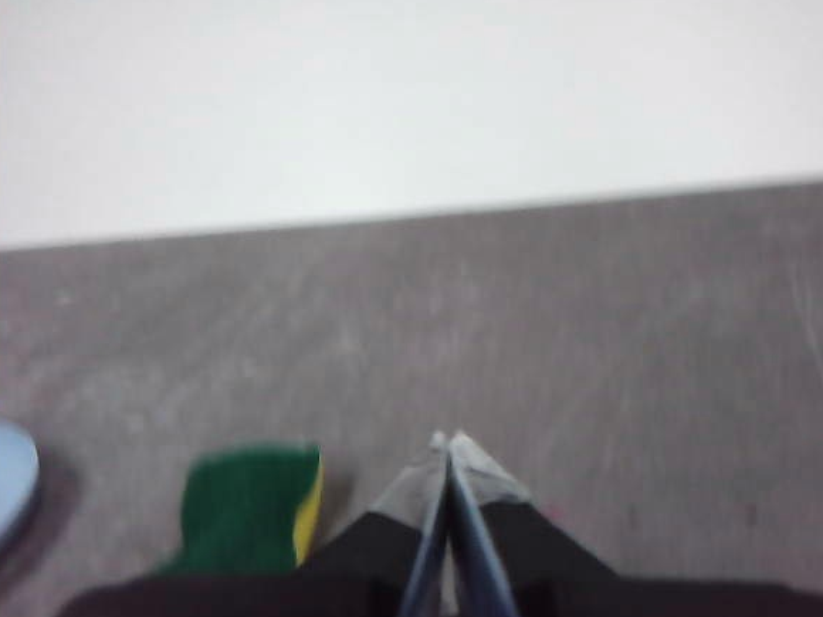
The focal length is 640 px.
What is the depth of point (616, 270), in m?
0.553
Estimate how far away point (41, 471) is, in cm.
39.8
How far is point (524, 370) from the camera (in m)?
0.428
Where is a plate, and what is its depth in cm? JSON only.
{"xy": [4, 481], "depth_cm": 37.1}
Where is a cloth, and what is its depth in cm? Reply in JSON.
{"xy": [251, 505], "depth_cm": 29.0}
